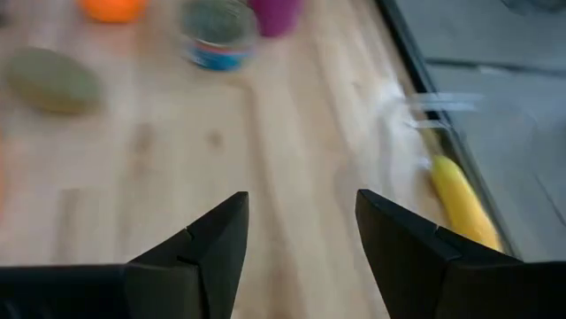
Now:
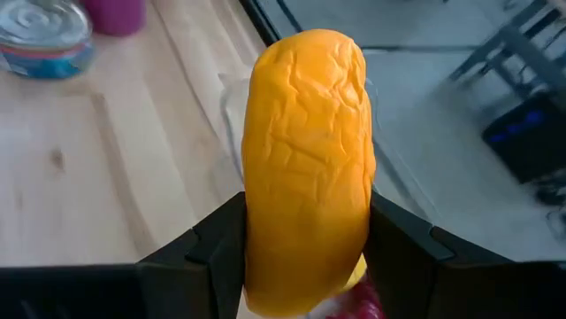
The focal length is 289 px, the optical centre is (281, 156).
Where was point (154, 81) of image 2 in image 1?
[296, 83]
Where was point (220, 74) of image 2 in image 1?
[355, 84]
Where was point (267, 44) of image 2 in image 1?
[402, 56]
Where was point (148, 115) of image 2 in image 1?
[288, 114]
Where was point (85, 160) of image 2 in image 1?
[235, 147]
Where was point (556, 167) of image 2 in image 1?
out of view
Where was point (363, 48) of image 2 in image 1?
[480, 66]
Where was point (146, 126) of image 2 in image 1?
[286, 124]
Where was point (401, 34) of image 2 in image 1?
[533, 54]
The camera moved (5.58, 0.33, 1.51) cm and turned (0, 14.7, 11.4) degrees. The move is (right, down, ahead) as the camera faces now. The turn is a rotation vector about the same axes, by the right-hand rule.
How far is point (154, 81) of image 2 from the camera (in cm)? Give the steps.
In image 1: (296, 83)
Lens distortion: small
With the camera's turn undone = (296, 83) rotated by (0, -14.7, -11.4) degrees = (206, 87)
Shift in x = 206 - 154 = 52 px
Pixels from centre = 206 - 281 = -75 px
Depth = (focal length * move right - pixels from centre * move ahead) / shift = (289 * 5.58 - (-75) * 1.51) / 52 = (1612.62 - (-113.25)) / 52 = 1725.87 / 52 = 33.2 cm
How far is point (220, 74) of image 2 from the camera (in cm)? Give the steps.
In image 1: (355, 84)
Lens distortion: small
With the camera's turn undone = (355, 84) rotated by (0, -14.7, -11.4) degrees = (265, 80)
Shift in x = 265 - 220 = 45 px
Pixels from centre = 265 - 281 = -16 px
Depth = (focal length * move right - pixels from centre * move ahead) / shift = (289 * 5.58 - (-16) * 1.51) / 45 = (1612.62 - (-24.16)) / 45 = 1636.78 / 45 = 36.4 cm
